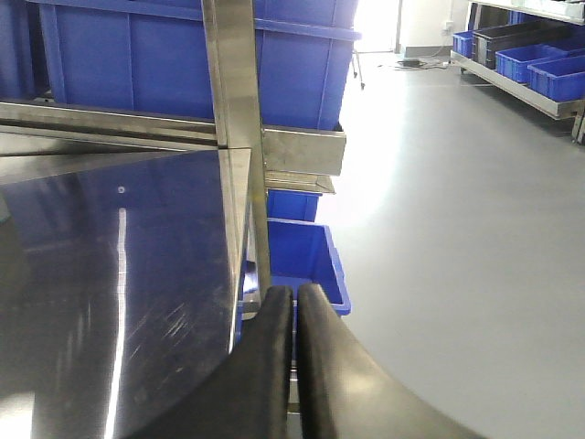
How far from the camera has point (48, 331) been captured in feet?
1.072

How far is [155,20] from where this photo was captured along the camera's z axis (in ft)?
2.131

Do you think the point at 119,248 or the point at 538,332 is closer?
the point at 119,248

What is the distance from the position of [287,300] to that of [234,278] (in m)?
0.282

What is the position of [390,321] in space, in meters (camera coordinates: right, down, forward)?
(0.318, 0.372, 1.449)

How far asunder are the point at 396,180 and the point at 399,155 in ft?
1.174

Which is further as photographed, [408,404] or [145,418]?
[145,418]

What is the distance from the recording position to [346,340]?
0.088 m

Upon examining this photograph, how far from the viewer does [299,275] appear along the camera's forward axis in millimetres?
1359

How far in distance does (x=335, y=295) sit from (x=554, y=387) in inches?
26.84

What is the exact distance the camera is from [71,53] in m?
0.673

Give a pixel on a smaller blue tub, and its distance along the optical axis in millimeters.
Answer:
[297,251], 1322 millimeters

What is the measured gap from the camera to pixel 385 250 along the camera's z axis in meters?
1.815

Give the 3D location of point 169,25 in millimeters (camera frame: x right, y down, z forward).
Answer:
(-174, -257, 652)

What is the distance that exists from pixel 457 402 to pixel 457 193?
50.09 inches

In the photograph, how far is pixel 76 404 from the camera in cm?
26.9

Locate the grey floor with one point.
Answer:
[458,228]

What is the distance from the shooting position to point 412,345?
1361 millimetres

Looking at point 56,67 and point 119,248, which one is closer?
point 119,248
